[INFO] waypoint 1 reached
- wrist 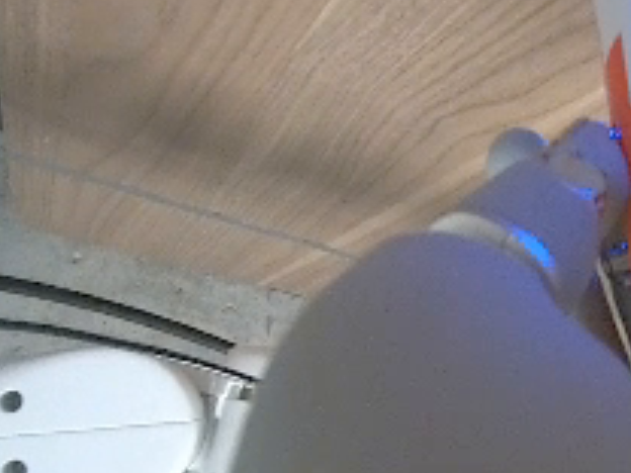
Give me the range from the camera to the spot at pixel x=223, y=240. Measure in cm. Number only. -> 67.2
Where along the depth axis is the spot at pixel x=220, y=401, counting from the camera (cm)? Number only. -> 32.5
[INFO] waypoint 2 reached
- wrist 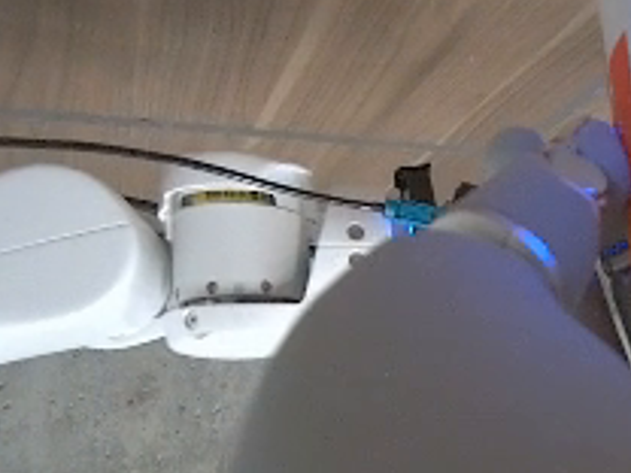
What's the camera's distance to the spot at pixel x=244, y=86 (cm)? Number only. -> 58.8
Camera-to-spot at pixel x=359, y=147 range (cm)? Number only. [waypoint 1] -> 40.3
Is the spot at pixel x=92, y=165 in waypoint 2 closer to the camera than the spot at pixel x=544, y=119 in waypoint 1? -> No.
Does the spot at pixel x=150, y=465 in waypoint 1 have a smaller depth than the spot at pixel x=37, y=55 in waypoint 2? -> Yes.
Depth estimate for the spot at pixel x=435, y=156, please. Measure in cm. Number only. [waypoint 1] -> 38.7
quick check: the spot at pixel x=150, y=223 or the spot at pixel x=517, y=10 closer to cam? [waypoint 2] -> spot at pixel x=150, y=223
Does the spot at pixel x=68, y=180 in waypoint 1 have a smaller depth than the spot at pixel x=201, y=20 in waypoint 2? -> No.
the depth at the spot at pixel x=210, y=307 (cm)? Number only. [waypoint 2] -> 33.3
